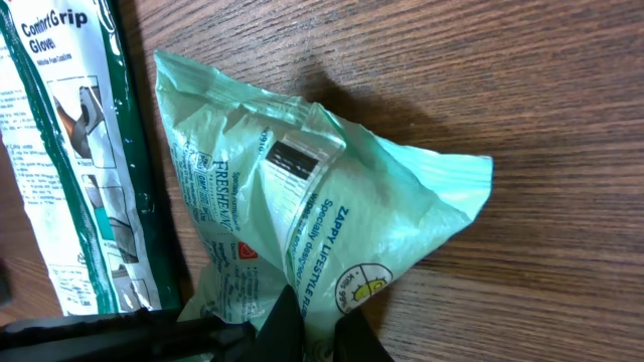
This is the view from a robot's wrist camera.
Which way is the packet at (340, 201) from the fingertips, left or right, and how far in centimetres? -> 0.5cm right.
What's the depth of the packet at (340, 201) in this frame in centimetres? -> 7.0cm.
Looking at the wrist camera feed, what's the up/down separation between the packet at (340, 201) and the gripper's pointing line in centimetres? -> 3.8cm up.
